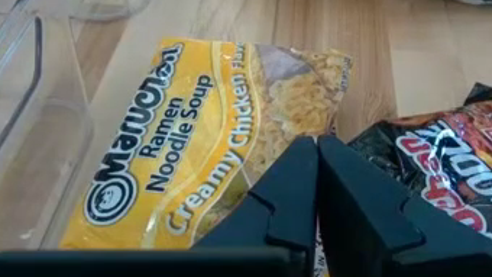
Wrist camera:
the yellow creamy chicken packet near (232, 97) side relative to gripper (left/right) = Left.
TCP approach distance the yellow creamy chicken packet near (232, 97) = 11.5 centimeters.
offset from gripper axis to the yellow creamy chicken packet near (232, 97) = Left by 2.9 centimeters / down by 3.3 centimeters.
